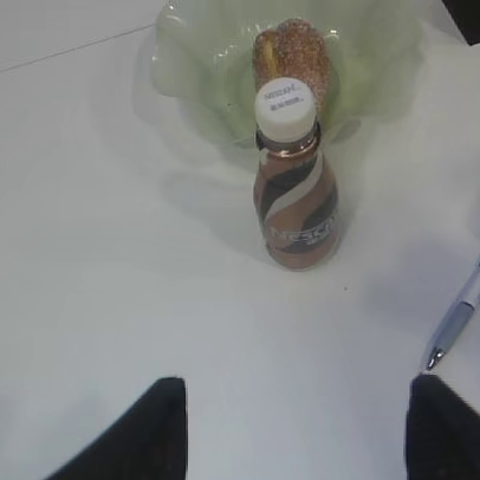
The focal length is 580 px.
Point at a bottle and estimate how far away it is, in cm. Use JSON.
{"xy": [297, 188], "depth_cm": 34.7}
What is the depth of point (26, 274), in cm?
45.8
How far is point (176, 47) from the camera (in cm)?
48.7
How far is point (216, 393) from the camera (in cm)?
40.6
